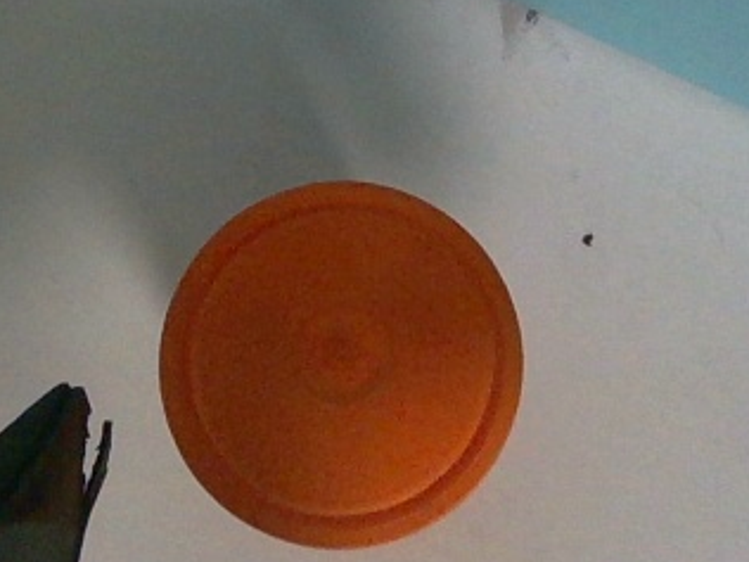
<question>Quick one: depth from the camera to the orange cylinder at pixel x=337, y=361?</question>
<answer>11.7 cm, roughly.</answer>
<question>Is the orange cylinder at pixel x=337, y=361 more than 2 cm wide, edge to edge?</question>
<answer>Yes.</answer>
